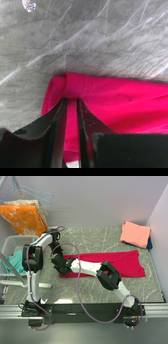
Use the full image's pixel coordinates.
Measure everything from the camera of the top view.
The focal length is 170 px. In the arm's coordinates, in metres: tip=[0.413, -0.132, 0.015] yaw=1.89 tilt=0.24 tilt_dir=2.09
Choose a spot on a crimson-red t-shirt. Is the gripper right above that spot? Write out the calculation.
Crimson-red t-shirt: pixel (125, 101)
Going straight down, the gripper lands at: (71, 101)
Offset right in the picture: about 0.053 m
Offset up in the picture: about -0.011 m
Picture right, in the arm's axes = (cos(yaw), sin(yaw)) = (cos(1.89), sin(1.89)) = (-0.314, 0.949)
Picture up, in the arm's axes = (-sin(yaw), cos(yaw)) = (-0.949, -0.314)
Move = offset right * picture right + offset up * picture up = 0.053 * (-0.314, 0.949) + (-0.011) * (-0.949, -0.314) = (-0.006, 0.054) m
Target = tip + move = (0.413, -0.132) + (-0.006, 0.054) = (0.407, -0.078) m
Length of the move = sqrt((-0.006)^2 + 0.054^2) = 0.054 m
Lined up (within 0.02 m)? 0.054 >= 0.02, so no
